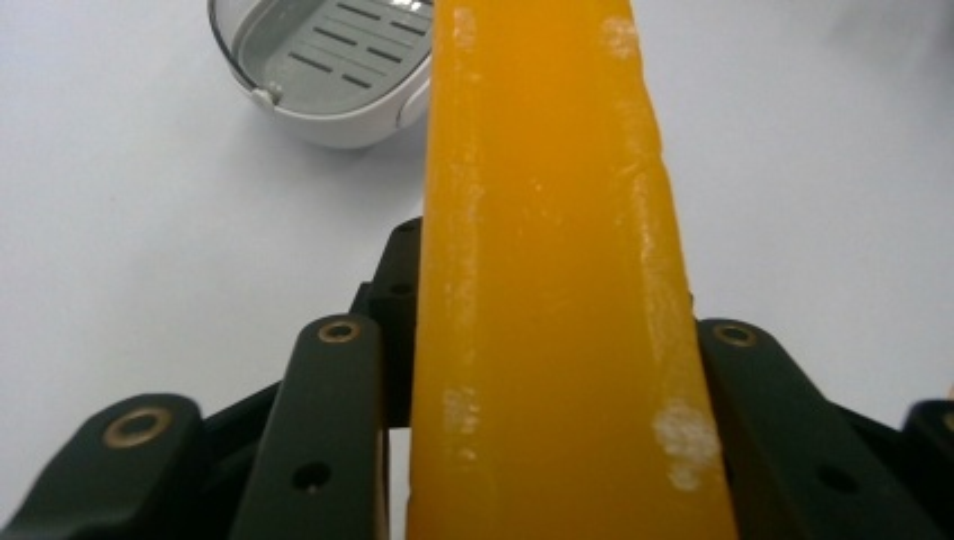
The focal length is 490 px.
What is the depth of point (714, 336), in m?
0.078
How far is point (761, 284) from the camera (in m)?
0.226
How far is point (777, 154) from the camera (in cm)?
24.7
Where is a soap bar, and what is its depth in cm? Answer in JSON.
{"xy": [565, 439], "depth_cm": 6.4}
